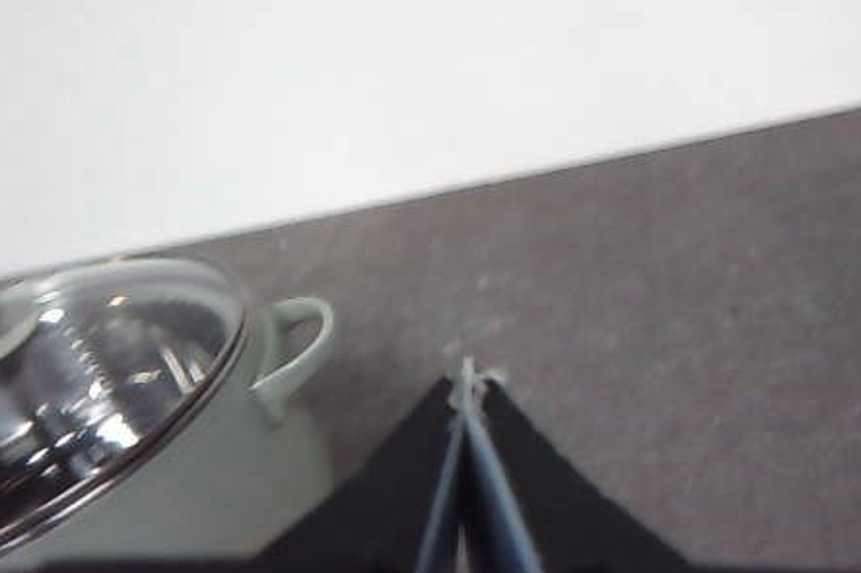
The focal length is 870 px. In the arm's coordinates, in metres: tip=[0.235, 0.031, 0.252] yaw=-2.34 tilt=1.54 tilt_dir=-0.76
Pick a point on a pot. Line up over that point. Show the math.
Pot: at (90, 412)
Going straight down, the gripper lands: below the picture
Offset right in the picture ≈ -0.252 m
Offset up in the picture ≈ 0.295 m
Picture right, in the arm's axes = (cos(yaw), sin(yaw)) = (cos(-2.34), sin(-2.34)) = (-0.696, -0.718)
Picture up, in the arm's axes = (-sin(yaw), cos(yaw)) = (0.718, -0.696)
Move = offset right * picture right + offset up * picture up = -0.252 * (-0.696, -0.718) + 0.295 * (0.718, -0.696) = (0.387, -0.024) m
Target = tip + move = (0.235, 0.031) + (0.387, -0.024) = (0.622, 0.007) m
Length of the move = sqrt(0.387^2 + (-0.024)^2) = 0.388 m
Lined up to begin with (within 0.02 m)? 0.388 >= 0.02, so no
